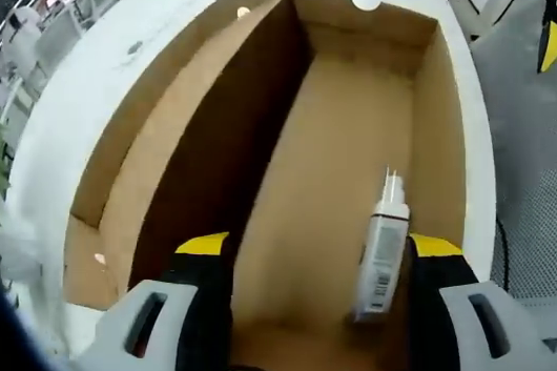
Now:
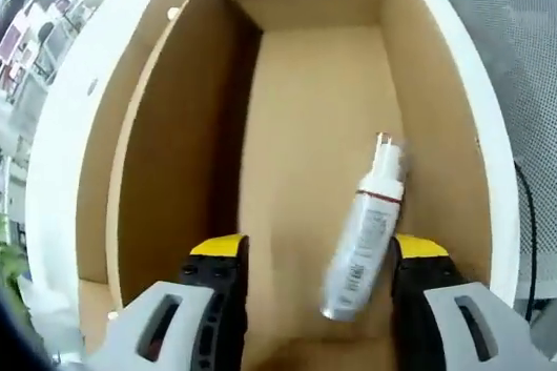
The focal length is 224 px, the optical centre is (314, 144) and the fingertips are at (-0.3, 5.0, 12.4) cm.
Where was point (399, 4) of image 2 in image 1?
[434, 69]
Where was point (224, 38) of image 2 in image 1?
[284, 51]
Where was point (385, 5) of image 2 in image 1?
[422, 65]
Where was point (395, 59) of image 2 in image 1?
[418, 111]
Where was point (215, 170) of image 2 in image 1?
[245, 164]
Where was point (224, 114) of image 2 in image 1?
[263, 116]
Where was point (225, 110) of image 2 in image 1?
[265, 114]
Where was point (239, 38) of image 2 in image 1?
[293, 53]
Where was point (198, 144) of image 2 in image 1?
[240, 137]
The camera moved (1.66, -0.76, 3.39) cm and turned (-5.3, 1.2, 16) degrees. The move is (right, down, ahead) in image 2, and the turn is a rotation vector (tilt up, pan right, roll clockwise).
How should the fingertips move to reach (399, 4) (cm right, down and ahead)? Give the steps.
In image 1: (434, 69)
Lens distortion: too large to triangulate
Depth ~ 13.4 cm
Right of the camera ~ 6.4 cm
Down from the camera ~ -10.4 cm
From the fingertips = (right, down, depth) - fingertips = (6.4, -10.4, 13.4) - (-0.3, 5.0, 12.4) = (6.7, -15.4, 1.0) cm
Would closing now pinch that exact spot? no
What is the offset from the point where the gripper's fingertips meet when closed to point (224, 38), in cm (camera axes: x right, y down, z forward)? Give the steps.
In image 1: (284, 51)
Lens distortion: too large to triangulate
Depth ~ 16.6 cm
Right of the camera ~ -7.7 cm
Down from the camera ~ -9.1 cm
From the fingertips = (right, down, depth) - fingertips = (-7.7, -9.1, 16.6) - (-0.3, 5.0, 12.4) = (-7.4, -14.1, 4.2) cm
Would closing now pinch that exact spot? no
